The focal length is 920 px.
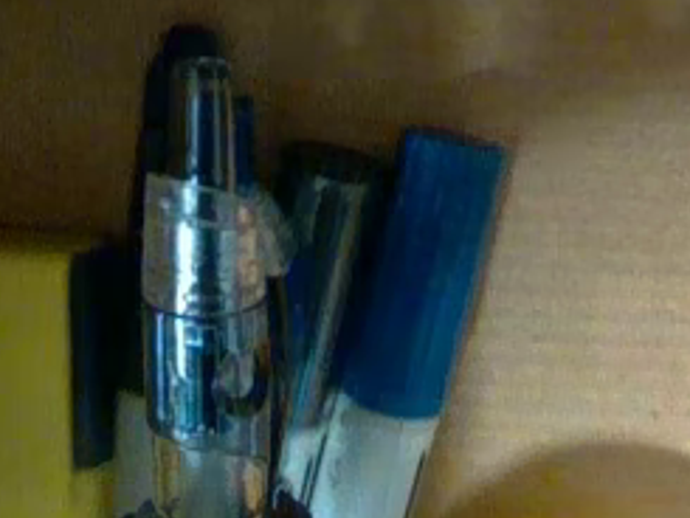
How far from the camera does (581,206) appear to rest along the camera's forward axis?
13.8 cm

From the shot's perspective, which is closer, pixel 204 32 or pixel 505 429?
pixel 204 32

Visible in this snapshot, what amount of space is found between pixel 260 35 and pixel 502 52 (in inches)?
1.34

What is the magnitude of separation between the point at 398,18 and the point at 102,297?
5.8cm

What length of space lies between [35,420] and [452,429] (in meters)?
0.064

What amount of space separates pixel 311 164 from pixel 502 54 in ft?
0.101

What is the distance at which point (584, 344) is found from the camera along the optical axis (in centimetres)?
14.4

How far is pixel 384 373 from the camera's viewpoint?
0.447 feet

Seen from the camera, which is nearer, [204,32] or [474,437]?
[204,32]

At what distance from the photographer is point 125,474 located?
5.48 inches

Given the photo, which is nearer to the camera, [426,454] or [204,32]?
[204,32]

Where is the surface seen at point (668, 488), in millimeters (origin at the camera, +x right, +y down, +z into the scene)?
(50, 36, 152)

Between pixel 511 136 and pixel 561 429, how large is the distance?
47 millimetres

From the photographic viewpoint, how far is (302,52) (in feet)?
0.426

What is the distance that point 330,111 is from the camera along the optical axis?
133 mm

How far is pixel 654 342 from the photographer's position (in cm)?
14.5

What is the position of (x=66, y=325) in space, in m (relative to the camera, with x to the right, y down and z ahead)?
(-0.040, 0.009, 0.126)

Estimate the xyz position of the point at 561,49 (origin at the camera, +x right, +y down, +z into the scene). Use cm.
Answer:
(3.0, -2.9, 13.2)

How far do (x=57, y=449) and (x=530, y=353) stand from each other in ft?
0.238

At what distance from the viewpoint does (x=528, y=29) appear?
13.0 centimetres

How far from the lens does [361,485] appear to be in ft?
0.455
